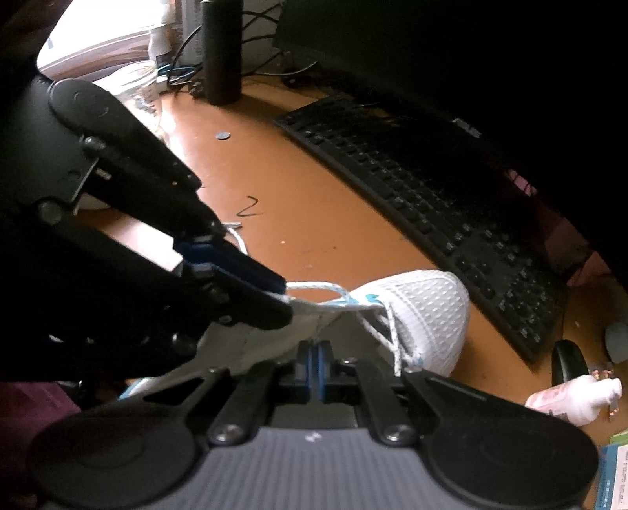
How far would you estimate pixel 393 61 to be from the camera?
232 millimetres

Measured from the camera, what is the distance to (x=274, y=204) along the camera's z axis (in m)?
0.302

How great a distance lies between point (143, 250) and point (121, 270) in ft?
0.741

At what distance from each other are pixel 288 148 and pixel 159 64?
42.2 cm

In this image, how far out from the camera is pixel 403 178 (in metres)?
0.313

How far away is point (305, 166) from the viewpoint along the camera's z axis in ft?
1.106

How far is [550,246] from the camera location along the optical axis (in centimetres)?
31.3

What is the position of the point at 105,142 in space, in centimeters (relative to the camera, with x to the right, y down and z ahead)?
(-8.0, -5.2, 8.3)

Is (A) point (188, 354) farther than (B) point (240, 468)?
Yes

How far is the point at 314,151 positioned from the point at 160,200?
26.9cm

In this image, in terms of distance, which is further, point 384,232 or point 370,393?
point 384,232

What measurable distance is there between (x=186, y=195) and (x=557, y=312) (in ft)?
1.191

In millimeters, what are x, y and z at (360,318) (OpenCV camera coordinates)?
(27, 24, 168)

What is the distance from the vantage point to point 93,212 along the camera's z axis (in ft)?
0.898

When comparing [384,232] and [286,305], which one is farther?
[384,232]

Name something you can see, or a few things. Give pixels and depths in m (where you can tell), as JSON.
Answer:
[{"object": "lace", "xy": [316, 285]}, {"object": "shoe", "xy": [428, 310], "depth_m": 0.187}, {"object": "brown counter", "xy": [314, 203], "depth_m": 0.307}, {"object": "black keyboard", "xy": [432, 203], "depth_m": 0.298}]

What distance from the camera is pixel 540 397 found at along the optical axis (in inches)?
7.70

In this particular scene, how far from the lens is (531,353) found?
23.0 cm
